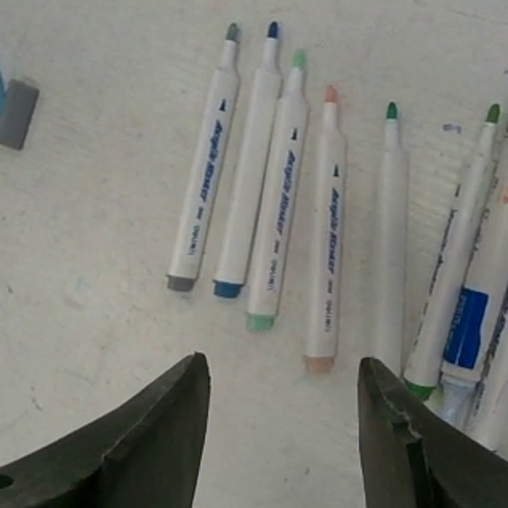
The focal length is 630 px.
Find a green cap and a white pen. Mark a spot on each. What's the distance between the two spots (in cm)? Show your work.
Green cap: at (260, 324), depth ~ 25.7 cm
White pen: at (188, 252), depth ~ 26.1 cm
Difference across the image ~ 4.3 cm
Depth difference = 26.1 - 25.7 = 0.4 cm
Straight-line distance = sqrt(difference across the image**2 + depth difference**2) = sqrt(4.3**2 + 0.4**2) = 4.3 cm
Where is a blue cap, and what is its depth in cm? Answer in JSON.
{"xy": [223, 289], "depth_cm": 25.8}
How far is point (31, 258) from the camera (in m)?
0.30
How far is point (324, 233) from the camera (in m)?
0.24
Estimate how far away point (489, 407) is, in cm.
22.7
